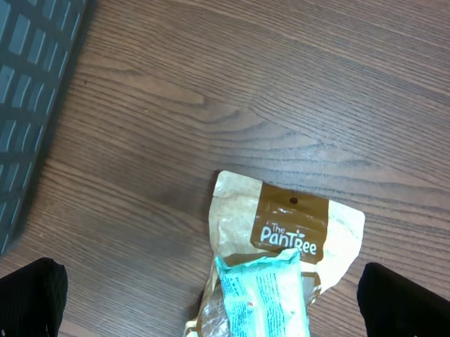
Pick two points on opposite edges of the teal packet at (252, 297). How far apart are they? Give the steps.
True size ≈ 7.4 cm
Endpoints: (224, 301), (302, 292)
Size in the image = √((302 - 224)² + (301 - 292)²) = 79 px
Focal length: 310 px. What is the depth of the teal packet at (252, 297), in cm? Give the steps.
Depth = focal length · true size / size in the image = 310 · 7.4 / 79 = 29.0 cm
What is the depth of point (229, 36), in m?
0.32
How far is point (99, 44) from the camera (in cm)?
32.2
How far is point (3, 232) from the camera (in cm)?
27.4
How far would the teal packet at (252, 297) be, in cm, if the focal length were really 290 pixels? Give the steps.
Depth = focal length · true size / size in the image = 290 · 7.4 / 79 = 27.2 cm
